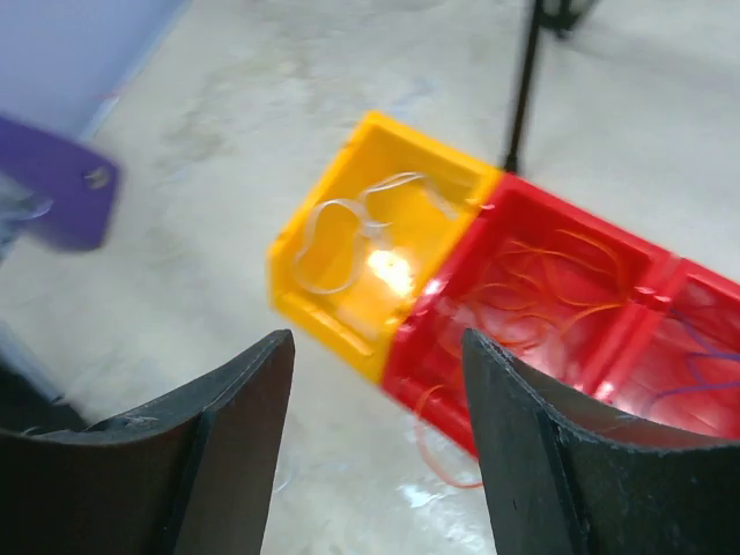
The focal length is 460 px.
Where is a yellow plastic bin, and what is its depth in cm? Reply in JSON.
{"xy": [353, 260], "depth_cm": 41.4}
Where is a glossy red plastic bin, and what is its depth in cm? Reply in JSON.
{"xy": [668, 378], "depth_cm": 32.1}
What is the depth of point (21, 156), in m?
0.42
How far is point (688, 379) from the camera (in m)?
0.32
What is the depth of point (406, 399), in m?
0.34
